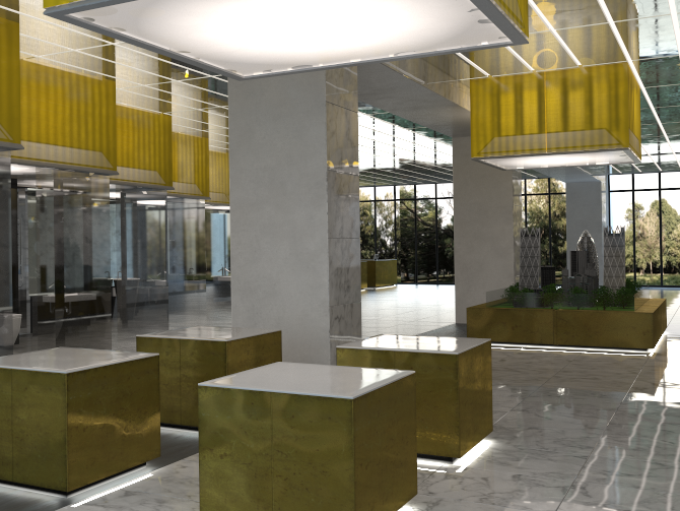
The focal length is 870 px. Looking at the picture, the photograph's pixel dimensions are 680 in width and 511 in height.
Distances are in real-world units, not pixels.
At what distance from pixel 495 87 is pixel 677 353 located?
6.57 meters

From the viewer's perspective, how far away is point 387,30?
798cm

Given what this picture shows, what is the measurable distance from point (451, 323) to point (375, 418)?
19648mm

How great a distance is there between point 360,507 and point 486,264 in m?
20.0

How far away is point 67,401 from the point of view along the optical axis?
7.32m

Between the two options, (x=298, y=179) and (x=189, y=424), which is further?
(x=298, y=179)

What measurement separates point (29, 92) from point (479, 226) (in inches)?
569

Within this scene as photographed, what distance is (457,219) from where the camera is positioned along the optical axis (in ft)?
86.5

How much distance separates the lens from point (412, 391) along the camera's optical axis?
25.3 feet

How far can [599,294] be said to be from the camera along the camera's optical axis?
20024 mm

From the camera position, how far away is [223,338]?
10.2 m

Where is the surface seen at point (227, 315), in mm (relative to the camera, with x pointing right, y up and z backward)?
(-3721, -1993, -28722)

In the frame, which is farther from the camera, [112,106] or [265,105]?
[112,106]

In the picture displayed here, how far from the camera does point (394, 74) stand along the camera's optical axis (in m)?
16.3

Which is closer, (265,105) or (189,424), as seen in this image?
(189,424)

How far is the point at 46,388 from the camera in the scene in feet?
24.2

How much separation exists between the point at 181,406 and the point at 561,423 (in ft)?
15.7

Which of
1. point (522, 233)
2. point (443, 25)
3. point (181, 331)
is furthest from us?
point (522, 233)

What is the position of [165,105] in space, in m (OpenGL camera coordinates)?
(-4.37, 3.83, -21.61)

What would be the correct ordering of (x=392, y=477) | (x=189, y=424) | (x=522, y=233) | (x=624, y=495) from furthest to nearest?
(x=522, y=233) > (x=189, y=424) > (x=624, y=495) > (x=392, y=477)

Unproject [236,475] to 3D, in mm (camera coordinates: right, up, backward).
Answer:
(-803, -1702, -6710)

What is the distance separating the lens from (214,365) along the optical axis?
1016 centimetres

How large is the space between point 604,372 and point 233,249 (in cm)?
711
